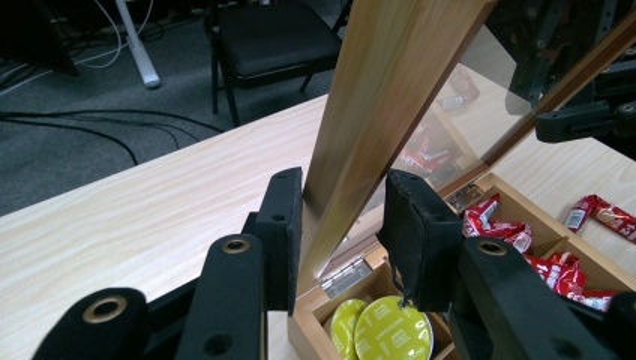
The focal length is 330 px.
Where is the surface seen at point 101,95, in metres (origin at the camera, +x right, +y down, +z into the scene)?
(-0.991, -0.389, 1.477)

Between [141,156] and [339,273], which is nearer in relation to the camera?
[339,273]

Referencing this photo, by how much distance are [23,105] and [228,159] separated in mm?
1558

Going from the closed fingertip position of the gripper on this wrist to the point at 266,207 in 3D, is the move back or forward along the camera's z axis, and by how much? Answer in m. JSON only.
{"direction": "back", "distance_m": 0.032}

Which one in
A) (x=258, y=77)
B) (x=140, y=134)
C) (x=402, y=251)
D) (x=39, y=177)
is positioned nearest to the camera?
(x=402, y=251)

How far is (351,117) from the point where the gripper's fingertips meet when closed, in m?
0.042

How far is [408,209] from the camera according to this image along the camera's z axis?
8.4cm

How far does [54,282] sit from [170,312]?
1.030ft

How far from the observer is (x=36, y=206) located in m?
0.342

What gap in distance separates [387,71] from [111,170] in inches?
54.00

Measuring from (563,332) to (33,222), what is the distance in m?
0.431

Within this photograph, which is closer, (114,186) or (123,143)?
(114,186)

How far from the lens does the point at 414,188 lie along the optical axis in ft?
0.293

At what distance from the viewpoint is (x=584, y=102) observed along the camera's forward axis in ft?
0.782

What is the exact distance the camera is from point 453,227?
73mm

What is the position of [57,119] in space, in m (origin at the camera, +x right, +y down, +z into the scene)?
(-1.089, -0.255, 1.350)

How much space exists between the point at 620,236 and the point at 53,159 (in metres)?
1.582

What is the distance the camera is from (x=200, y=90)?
5.044 feet

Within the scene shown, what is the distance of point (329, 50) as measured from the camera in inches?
39.90

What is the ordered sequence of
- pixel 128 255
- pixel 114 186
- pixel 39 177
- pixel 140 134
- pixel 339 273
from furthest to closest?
pixel 140 134, pixel 39 177, pixel 114 186, pixel 128 255, pixel 339 273

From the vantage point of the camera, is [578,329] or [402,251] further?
[402,251]

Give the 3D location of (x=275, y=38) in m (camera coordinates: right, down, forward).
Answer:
(-0.136, -0.451, 1.031)

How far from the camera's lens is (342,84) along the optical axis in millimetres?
78

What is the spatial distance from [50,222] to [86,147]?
113.3 cm

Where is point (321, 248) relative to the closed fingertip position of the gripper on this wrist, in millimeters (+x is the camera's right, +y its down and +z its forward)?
(-8, 24, 36)

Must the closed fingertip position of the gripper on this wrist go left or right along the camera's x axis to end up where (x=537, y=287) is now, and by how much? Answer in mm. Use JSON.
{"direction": "right", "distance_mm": 30}

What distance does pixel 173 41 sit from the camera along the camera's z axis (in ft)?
6.004
